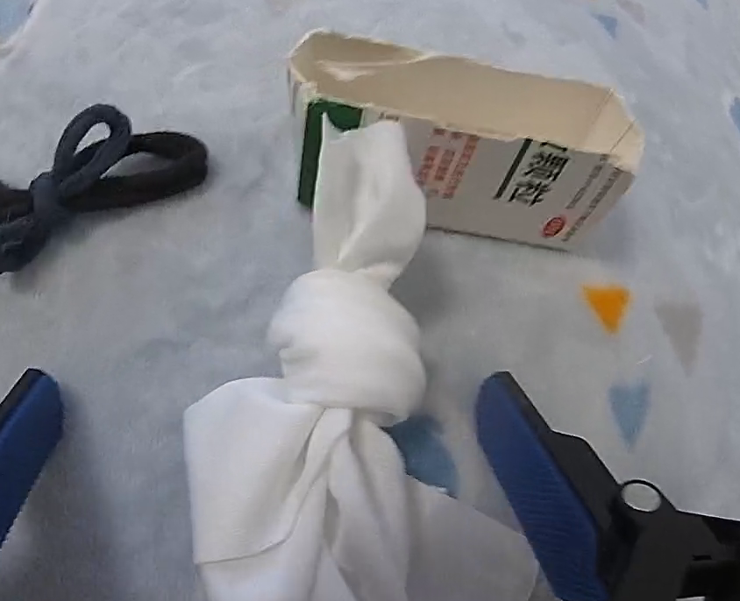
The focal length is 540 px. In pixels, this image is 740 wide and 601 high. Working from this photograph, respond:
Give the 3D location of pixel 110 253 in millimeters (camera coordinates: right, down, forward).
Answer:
(-62, -11, 119)

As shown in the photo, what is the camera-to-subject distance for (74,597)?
86 mm

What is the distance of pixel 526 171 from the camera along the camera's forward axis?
0.385 feet

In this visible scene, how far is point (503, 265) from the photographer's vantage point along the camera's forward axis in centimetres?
13.8

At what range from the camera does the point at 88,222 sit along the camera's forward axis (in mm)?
122

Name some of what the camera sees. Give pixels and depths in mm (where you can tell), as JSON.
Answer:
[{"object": "torn carton", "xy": [513, 174], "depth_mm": 119}, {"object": "knotted white tissue", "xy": [346, 349], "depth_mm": 96}, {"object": "black hair tie", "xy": [74, 183]}]

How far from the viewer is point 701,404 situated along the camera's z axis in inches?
5.18

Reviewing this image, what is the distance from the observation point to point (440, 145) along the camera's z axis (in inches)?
4.45

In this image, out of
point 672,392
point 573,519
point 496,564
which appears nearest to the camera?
point 573,519

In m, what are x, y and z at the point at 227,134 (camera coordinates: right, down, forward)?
(-0.039, -0.046, 0.141)

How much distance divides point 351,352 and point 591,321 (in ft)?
0.245

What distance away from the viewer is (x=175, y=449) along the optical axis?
10.4cm

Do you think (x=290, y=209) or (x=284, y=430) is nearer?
(x=284, y=430)

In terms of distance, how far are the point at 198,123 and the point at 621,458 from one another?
5.69 inches

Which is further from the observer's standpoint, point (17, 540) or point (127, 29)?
point (127, 29)

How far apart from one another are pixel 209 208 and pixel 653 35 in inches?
8.71

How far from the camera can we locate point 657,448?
0.407ft

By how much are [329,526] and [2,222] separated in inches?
3.93
